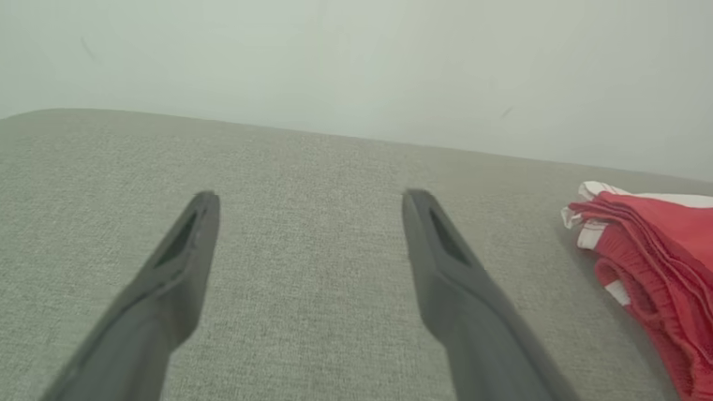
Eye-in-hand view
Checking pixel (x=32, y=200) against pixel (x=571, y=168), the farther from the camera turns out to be pixel (x=571, y=168).
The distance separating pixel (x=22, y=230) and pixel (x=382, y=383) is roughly 24.6 centimetres.
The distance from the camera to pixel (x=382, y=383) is 22.4 centimetres.
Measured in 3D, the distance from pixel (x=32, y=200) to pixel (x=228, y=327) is 19.2 centimetres.
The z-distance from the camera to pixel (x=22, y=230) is 27.3 centimetres.
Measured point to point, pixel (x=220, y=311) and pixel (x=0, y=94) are 63.0 centimetres apart.
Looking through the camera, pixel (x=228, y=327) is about 23.5 centimetres away.
